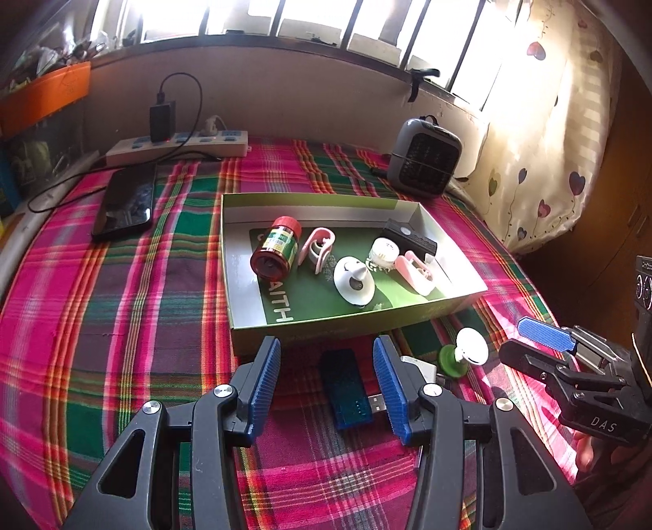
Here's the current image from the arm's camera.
What's the distance to pixel (x=350, y=453) from the camera position, in centimetres? Answer: 12.8
What's the distance to pixel (x=161, y=308) from the camera position, in centimetres? Answer: 15.9
What's the distance to pixel (x=125, y=288) from the camera position, in centimetres? Answer: 16.0
What's the distance to pixel (x=403, y=182) from the camera position, in centimetres? Answer: 38.3
